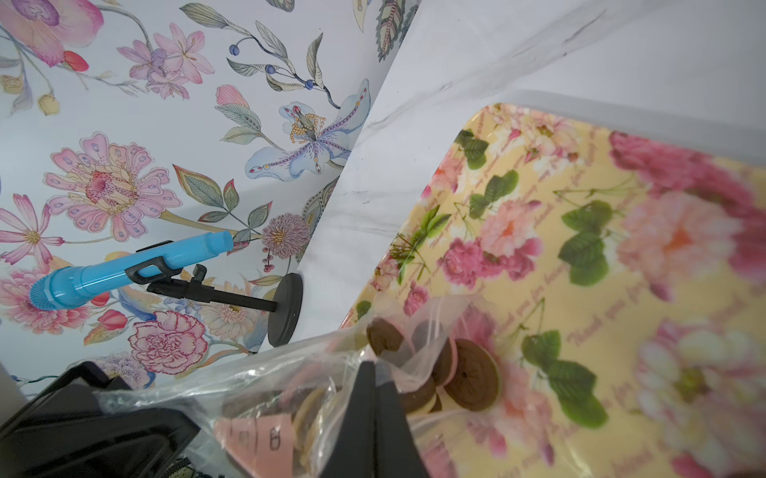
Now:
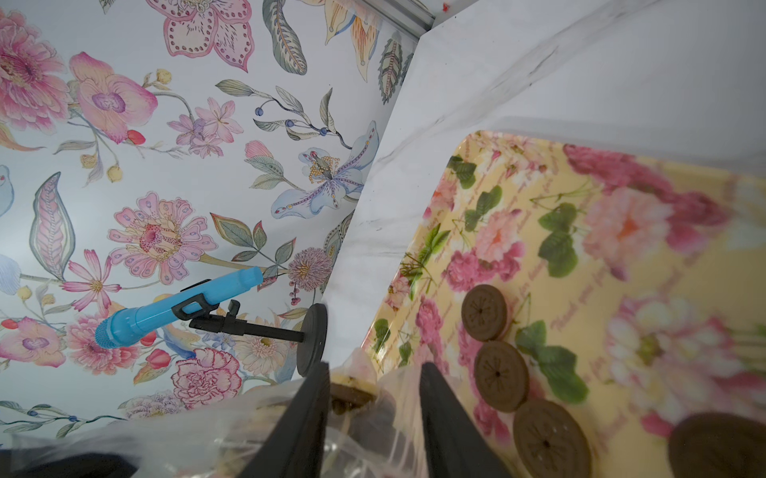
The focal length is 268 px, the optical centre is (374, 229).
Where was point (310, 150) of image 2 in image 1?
[292, 104]
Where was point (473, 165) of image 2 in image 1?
[485, 143]
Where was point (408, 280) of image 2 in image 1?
[398, 263]
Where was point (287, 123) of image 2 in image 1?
[268, 69]
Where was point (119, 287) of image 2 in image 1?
[61, 240]
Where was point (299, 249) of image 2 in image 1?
[274, 214]
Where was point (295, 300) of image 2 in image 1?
[268, 267]
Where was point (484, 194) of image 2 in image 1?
[495, 178]
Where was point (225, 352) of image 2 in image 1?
[190, 316]
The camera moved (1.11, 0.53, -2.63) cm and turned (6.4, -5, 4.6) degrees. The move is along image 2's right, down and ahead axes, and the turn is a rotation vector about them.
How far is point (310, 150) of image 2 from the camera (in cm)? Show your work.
Match in image 1: (292, 104)
Lens distortion: small, but non-square pixels can throw off triangulation
Depth by eye: about 46.8 cm
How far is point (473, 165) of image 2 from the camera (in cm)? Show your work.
Match in image 1: (485, 143)
Lens distortion: small
Without the rotation = (485, 143) rotated by (-6.4, 5, -4.6) degrees = (503, 163)
Shift in x = 503 - 473 = 30 px
Pixels from centre = 503 - 374 = 129 px
Depth = (focal length * move right - pixels from centre * move ahead) / shift = (268 * 1.11 - 129 * (-2.63)) / 30 = (297.48 - (-339.27)) / 30 = 636.75 / 30 = 21.2 cm
